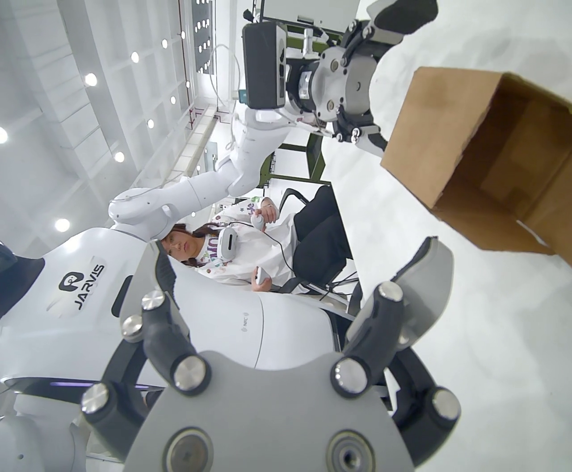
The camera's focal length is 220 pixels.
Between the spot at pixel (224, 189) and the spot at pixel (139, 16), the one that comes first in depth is the spot at pixel (224, 189).
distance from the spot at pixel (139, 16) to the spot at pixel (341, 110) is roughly 6700 millimetres
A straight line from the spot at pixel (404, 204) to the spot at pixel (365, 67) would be 170 millimetres long.
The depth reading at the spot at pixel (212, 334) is 397 millimetres.
